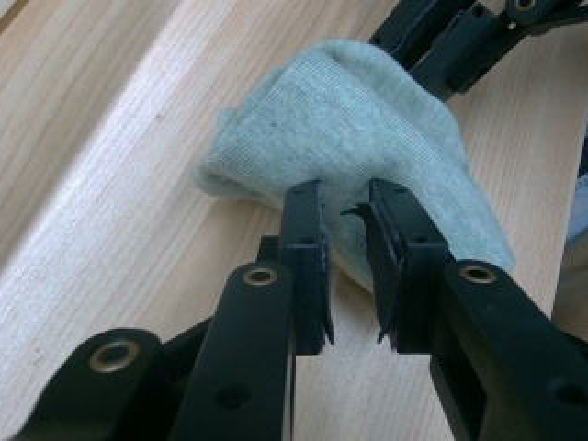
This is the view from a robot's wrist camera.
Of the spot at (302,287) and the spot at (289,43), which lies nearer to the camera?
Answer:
The spot at (302,287)
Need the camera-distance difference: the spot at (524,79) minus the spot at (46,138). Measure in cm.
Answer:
Roughly 3.8 centimetres
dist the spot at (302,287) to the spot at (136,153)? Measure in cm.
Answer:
Roughly 8.8 centimetres
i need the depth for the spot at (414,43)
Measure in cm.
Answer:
Roughly 12.9 centimetres
